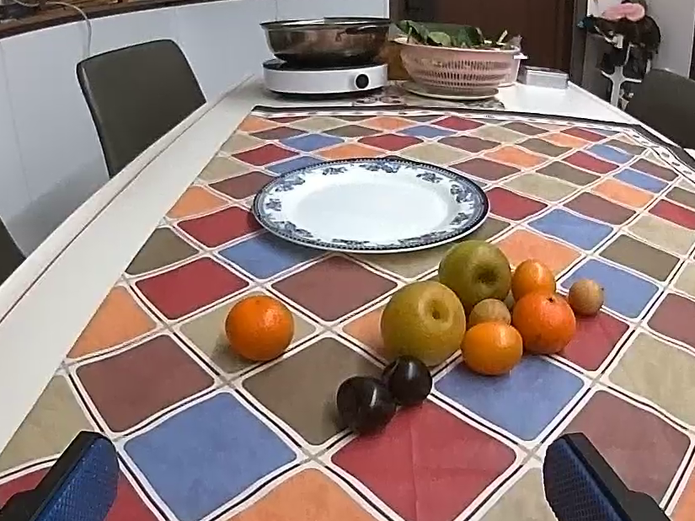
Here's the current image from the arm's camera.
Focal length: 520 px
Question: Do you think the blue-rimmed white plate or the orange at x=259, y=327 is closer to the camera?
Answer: the orange

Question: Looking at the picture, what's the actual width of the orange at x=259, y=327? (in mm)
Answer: 39 mm

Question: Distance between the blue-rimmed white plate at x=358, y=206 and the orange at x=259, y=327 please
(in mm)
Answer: 231 mm

